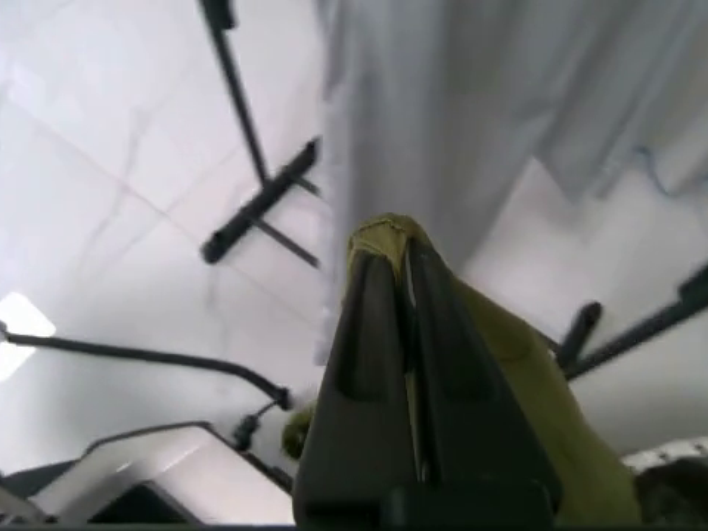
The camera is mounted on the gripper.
Input: Work out how far the spot at <663, 263> is from the camera's viewpoint. Report lengths in cm. Answer in JSON.
Output: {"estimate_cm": 98.8}
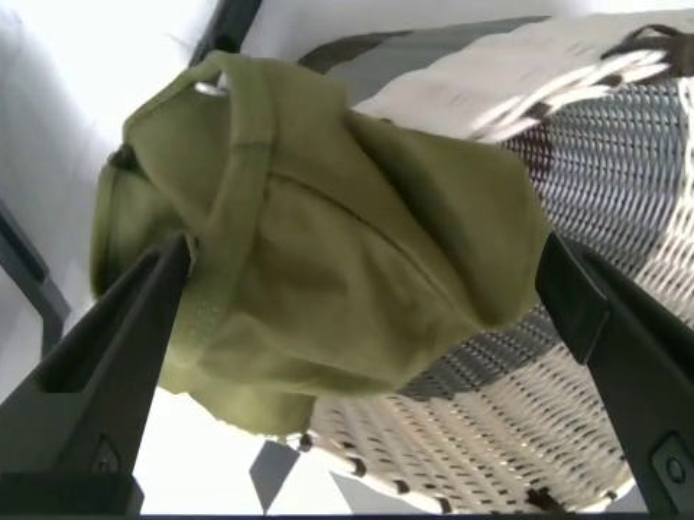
Input: Work out how far the spot at <609, 120> is from the camera's viewpoint. Report lengths in cm. Answer in JSON.
Output: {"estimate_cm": 49.3}
